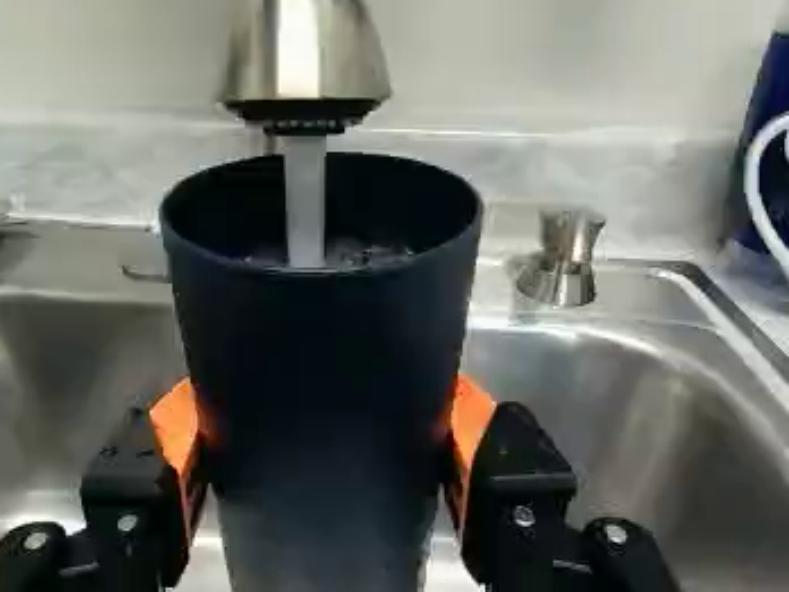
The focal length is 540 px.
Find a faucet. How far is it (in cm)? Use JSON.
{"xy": [558, 277], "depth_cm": 37.4}
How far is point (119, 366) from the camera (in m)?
0.413
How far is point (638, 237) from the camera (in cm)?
44.7
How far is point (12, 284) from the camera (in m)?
0.408
